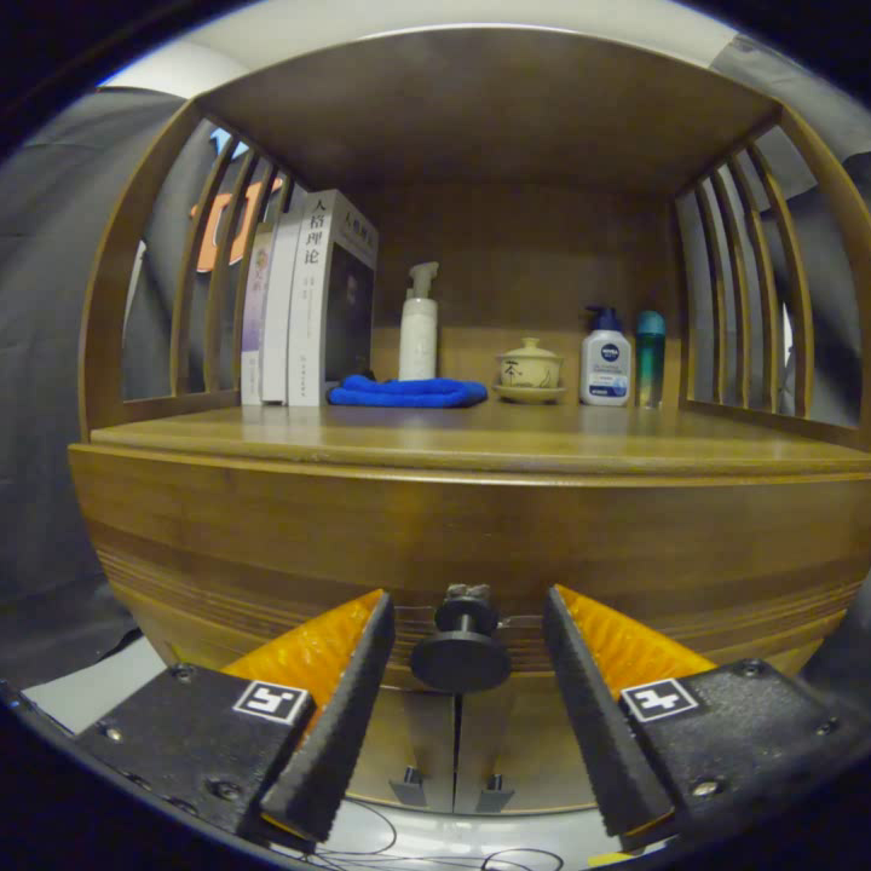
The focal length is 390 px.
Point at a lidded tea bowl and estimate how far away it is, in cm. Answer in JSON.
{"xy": [530, 367], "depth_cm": 41.1}
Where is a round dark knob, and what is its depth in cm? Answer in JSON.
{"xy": [462, 647], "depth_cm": 11.3}
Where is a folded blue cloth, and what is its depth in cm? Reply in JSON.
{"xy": [409, 392], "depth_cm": 36.0}
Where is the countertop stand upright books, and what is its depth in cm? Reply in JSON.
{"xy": [311, 301], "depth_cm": 32.7}
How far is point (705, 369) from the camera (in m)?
0.416
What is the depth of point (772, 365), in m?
0.274
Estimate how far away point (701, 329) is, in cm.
41.4
